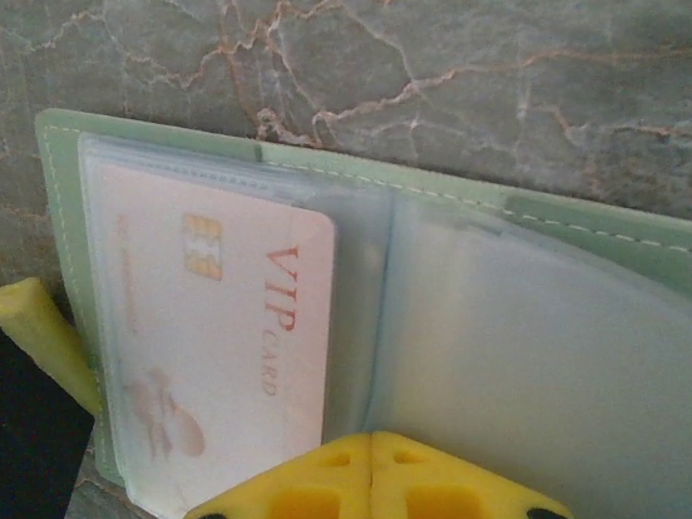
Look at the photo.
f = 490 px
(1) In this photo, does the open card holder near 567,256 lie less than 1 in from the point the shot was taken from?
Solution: no
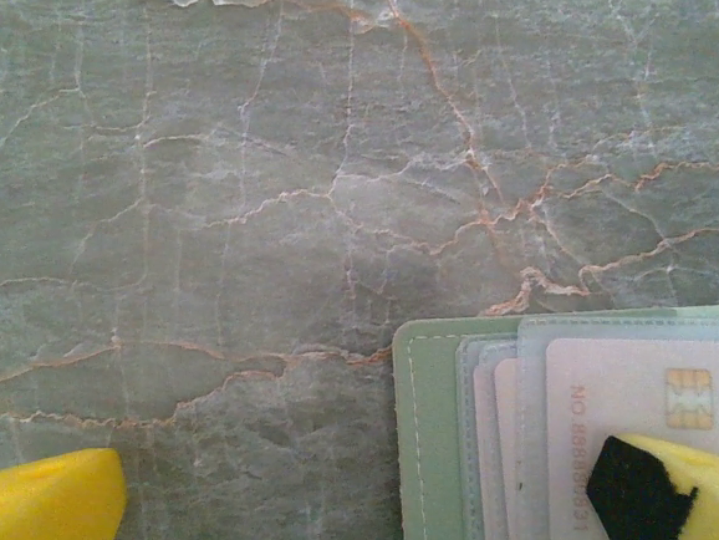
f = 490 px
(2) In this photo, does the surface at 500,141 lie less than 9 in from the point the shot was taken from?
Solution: yes
